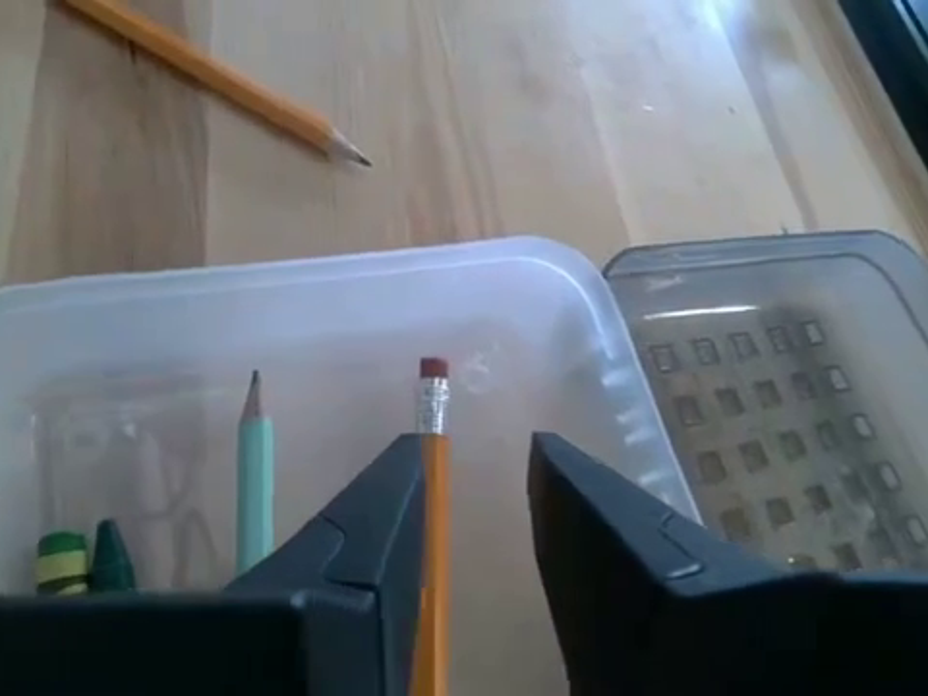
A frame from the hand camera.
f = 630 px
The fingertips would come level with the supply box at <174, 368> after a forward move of 3 cm.
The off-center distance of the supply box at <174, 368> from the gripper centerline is 6 cm left.
